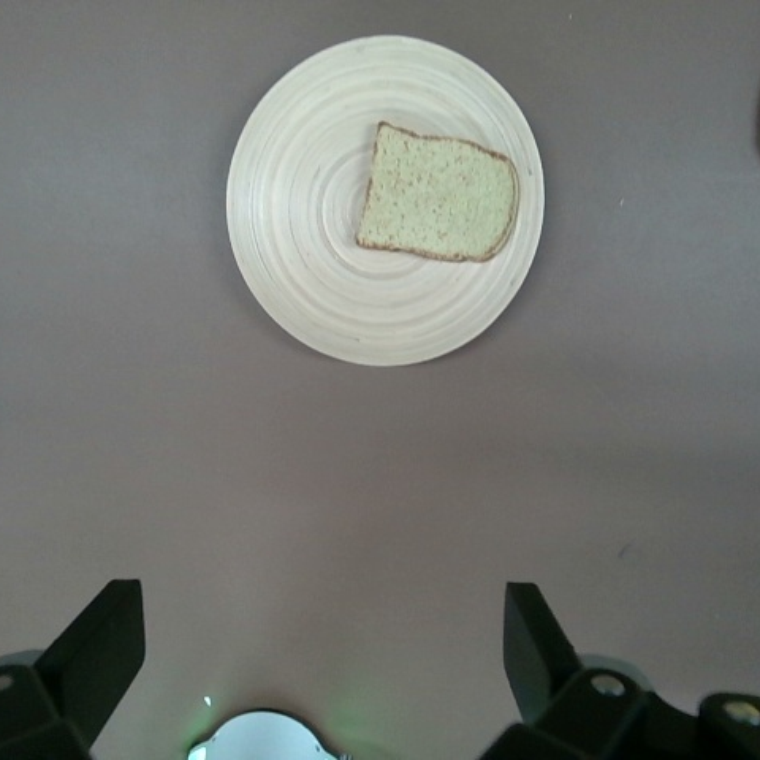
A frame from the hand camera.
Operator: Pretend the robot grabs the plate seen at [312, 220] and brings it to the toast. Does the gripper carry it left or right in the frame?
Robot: Right.
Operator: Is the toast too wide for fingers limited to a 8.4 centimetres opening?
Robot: Yep.
